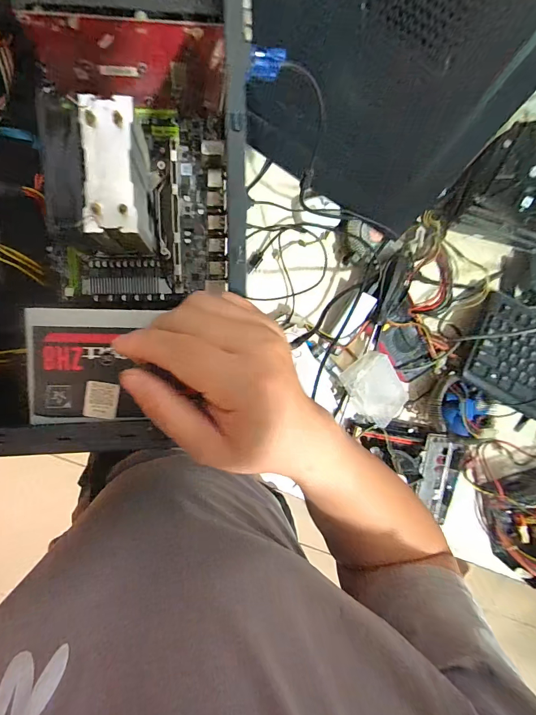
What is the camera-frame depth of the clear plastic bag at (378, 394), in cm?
58.3
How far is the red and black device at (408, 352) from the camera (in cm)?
59.6
